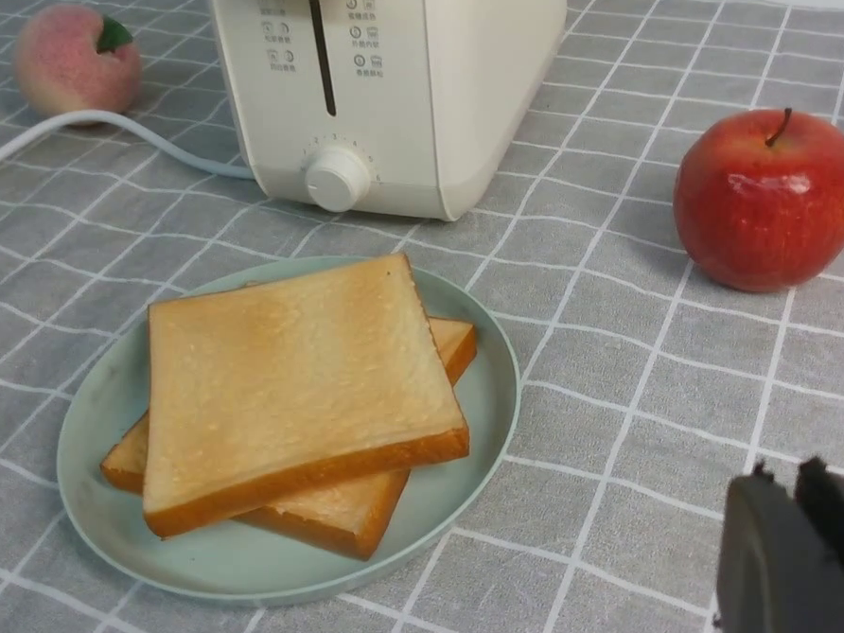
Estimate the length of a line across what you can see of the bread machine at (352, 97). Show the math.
Physical size ≈ 16.9 cm
Edges: (229, 97), (532, 97)
Size in pixels = 532 - 229 = 303 px
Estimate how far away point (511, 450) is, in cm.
34.9
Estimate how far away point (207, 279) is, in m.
0.442
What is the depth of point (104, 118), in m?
0.550
